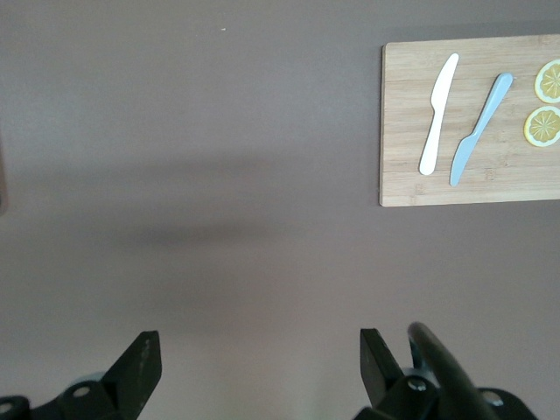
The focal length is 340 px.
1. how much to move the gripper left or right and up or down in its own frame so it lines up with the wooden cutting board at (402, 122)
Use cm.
It's 19.2 cm to the right and 15.0 cm up.
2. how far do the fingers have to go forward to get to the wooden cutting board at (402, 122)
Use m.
Around 0.350 m to go.
